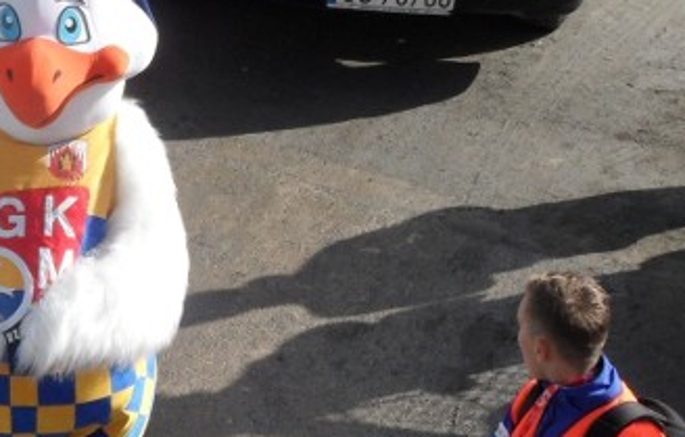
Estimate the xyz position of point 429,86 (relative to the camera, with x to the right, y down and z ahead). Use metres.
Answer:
(0.40, -0.61, 8.17)

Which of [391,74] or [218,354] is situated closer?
[218,354]

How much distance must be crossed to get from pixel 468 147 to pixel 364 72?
0.82 metres

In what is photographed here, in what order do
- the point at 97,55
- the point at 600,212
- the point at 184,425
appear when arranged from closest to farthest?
the point at 97,55 < the point at 184,425 < the point at 600,212

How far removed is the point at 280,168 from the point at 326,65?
105cm

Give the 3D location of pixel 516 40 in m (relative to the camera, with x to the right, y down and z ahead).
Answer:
(0.86, -0.88, 8.70)

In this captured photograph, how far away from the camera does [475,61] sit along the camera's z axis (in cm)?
846

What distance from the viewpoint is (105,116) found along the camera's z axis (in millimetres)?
4345

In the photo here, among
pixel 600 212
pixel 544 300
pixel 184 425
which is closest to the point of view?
pixel 544 300

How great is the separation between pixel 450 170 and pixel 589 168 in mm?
630

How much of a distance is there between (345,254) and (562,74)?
6.96 ft

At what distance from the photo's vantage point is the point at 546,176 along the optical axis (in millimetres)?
7494

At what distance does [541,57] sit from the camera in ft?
28.2

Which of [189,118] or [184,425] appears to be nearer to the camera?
[184,425]

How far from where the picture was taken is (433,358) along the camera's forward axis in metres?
6.24

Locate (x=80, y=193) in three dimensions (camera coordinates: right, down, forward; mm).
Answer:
(-654, -63, 4300)

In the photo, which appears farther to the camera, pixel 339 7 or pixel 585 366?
pixel 339 7

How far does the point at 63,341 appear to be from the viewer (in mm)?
4107

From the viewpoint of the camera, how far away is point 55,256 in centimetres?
424

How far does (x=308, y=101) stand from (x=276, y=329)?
72.2 inches

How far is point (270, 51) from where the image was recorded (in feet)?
27.3

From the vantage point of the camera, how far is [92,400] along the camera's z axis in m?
4.30

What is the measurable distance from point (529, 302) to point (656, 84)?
199 inches
